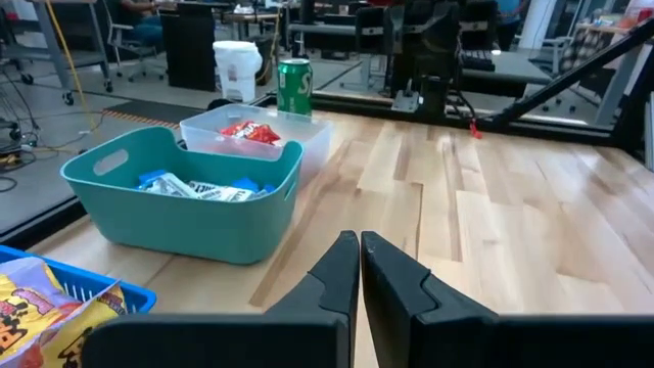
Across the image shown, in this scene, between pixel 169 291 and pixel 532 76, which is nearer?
pixel 169 291

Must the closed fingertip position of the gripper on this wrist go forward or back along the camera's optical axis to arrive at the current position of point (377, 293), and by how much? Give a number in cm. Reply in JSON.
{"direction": "back", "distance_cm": 2.8}

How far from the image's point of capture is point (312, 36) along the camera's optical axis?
1073 mm

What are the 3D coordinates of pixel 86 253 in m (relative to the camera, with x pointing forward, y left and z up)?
(0.311, 0.231, -0.063)

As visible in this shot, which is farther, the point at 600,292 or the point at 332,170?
the point at 332,170

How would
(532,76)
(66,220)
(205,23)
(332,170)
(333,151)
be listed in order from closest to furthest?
(66,220) < (332,170) < (333,151) < (532,76) < (205,23)

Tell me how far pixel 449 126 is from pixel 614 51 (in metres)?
0.292

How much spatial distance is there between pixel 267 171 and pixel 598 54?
0.618 metres

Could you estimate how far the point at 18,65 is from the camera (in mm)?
4122

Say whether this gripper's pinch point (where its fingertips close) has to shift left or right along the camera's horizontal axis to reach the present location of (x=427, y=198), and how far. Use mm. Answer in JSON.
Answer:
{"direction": "right", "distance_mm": 117}

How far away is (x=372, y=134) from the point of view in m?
0.635

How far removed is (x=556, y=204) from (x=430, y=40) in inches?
10.62

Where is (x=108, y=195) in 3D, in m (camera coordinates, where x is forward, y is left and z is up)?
(0.273, 0.184, -0.007)

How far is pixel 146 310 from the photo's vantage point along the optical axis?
194 millimetres

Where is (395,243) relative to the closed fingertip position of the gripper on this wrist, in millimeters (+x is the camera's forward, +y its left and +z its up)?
(237, -59, -40)

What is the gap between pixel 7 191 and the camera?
2023mm

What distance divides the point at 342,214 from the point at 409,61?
2.558ft

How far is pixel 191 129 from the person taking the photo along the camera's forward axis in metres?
0.430

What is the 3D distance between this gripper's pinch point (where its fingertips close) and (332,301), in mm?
48

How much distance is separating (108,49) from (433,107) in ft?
16.507

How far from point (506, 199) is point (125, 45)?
504.2 cm

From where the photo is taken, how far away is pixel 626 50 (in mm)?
558

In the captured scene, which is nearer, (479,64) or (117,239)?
(117,239)

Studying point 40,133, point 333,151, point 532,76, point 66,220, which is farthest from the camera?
point 40,133

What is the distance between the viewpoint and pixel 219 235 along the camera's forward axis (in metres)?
0.279

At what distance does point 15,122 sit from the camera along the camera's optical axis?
283.5 centimetres

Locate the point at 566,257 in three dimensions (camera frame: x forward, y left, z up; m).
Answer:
(0.339, -0.245, -0.072)
